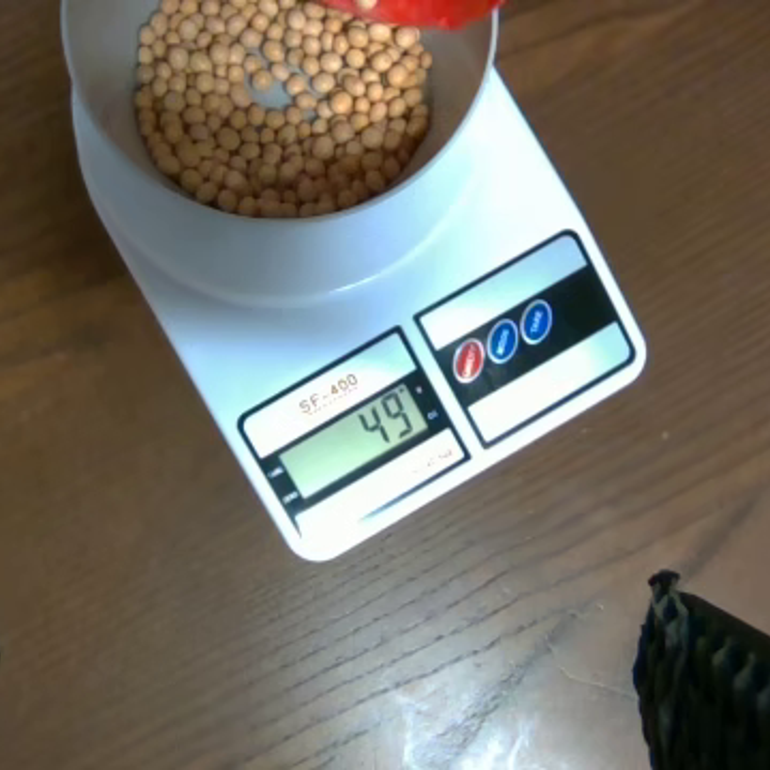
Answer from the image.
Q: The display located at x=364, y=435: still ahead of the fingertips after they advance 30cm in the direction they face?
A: no
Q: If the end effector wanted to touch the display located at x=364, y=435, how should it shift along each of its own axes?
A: 1.8cm to the right, 5.3cm down and 14.6cm forward
